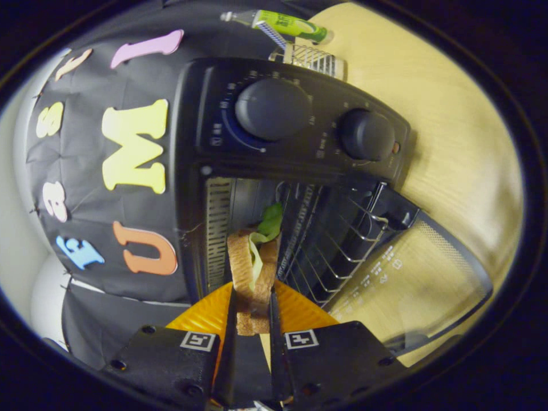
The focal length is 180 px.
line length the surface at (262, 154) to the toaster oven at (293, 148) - 1.7 cm
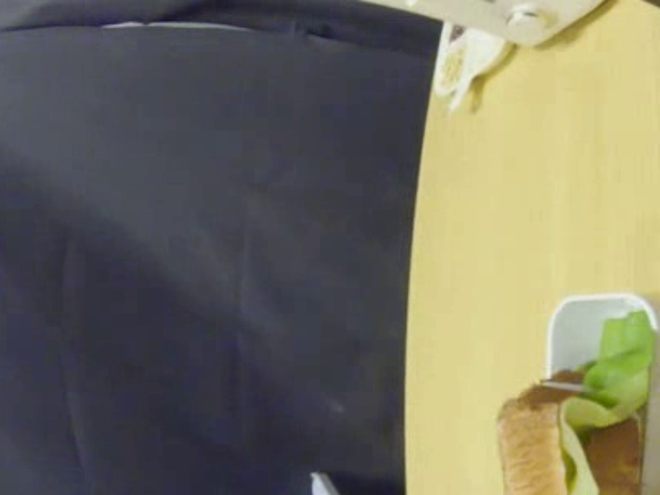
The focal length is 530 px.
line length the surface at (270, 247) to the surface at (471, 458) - 65.8 cm
